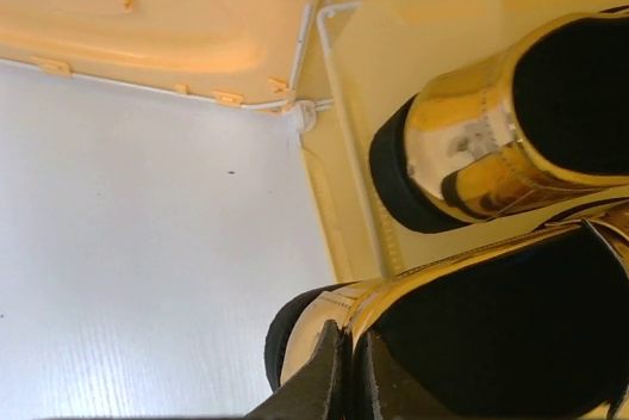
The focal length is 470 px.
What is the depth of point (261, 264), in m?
0.385
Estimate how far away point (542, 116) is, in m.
0.166
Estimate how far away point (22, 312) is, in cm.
34.5
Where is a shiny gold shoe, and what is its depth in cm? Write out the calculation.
Location: (622, 97)
Opposite edges: (542, 28), (582, 193)
Size in pixels = √((582 − 542)² + (193 − 28)²) = 170 px
Physical size ≈ 6.4 cm
Depth = focal length × physical size ÷ size in pixels = 470 × 6.4 ÷ 170 = 17.7 cm
